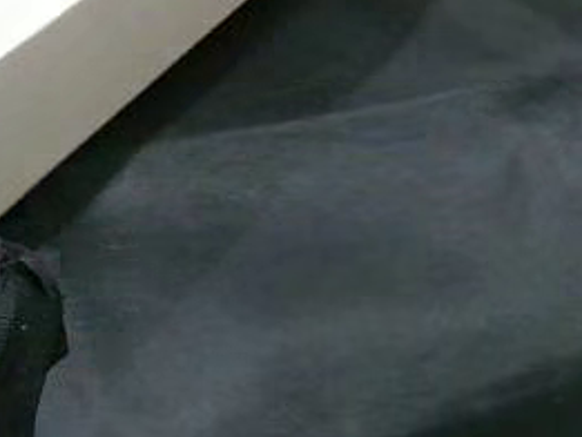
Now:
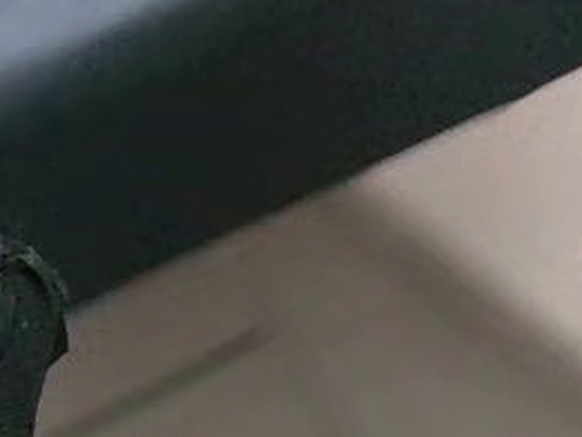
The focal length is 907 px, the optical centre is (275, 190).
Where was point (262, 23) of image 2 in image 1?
out of view
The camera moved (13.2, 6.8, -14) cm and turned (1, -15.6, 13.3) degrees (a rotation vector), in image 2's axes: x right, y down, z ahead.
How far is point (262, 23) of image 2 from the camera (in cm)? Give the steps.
In image 1: out of view, so can't triangulate
Estimated depth ≈ 27.0 cm
